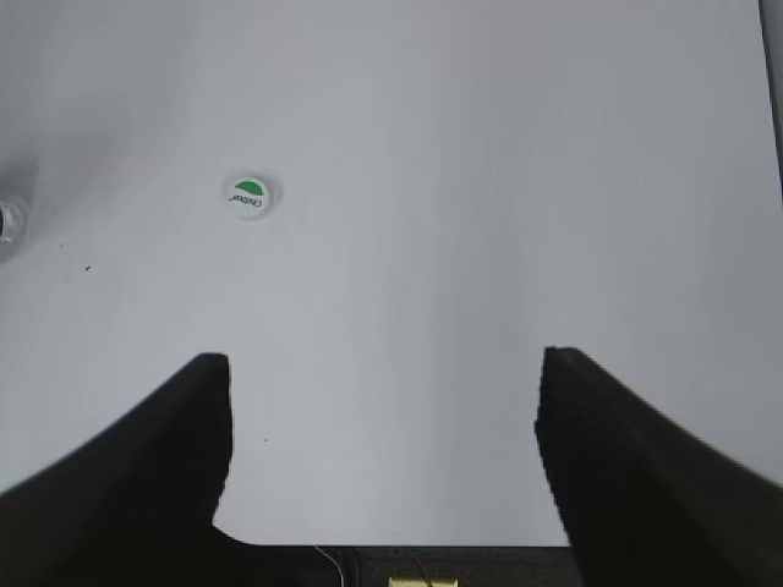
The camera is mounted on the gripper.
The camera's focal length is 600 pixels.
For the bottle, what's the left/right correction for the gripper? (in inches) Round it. 10 inches left
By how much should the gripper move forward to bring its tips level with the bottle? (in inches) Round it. Around 13 inches
